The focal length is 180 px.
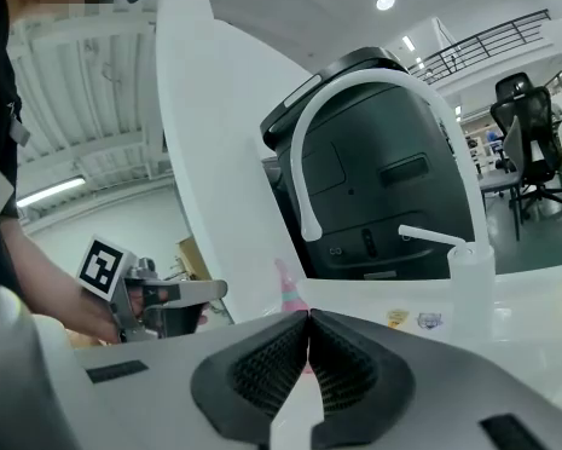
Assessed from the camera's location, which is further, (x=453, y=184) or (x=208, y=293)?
(x=453, y=184)

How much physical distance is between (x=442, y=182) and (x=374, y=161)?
0.590ft

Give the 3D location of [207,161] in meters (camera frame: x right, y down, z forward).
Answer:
(-0.210, -0.175, 0.491)

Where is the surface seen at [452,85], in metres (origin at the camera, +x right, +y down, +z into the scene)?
(4.298, -3.681, 2.726)

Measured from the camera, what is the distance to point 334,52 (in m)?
3.571

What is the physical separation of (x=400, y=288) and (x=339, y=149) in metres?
0.378

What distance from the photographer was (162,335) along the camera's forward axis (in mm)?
212

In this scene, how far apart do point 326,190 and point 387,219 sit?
19.3 centimetres

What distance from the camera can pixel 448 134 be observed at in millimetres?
122

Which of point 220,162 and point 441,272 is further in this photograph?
point 220,162

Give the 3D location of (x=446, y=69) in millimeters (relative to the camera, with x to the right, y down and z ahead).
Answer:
(4148, -4127, 2648)

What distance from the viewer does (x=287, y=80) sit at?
2.071m

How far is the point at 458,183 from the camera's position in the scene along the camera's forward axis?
0.317 meters

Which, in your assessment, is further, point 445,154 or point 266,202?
point 266,202

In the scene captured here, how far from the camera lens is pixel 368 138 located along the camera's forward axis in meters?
0.402

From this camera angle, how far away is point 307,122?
212 mm

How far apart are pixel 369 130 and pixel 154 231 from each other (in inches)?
152.26

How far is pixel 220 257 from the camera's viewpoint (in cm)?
47.1

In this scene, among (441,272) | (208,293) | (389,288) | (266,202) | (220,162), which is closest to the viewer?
(208,293)

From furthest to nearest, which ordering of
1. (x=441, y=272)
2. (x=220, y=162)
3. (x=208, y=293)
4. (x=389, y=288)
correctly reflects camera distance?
(x=220, y=162) → (x=441, y=272) → (x=389, y=288) → (x=208, y=293)

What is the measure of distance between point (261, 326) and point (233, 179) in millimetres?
490

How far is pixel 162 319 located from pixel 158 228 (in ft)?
12.254

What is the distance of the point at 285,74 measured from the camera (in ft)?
6.865
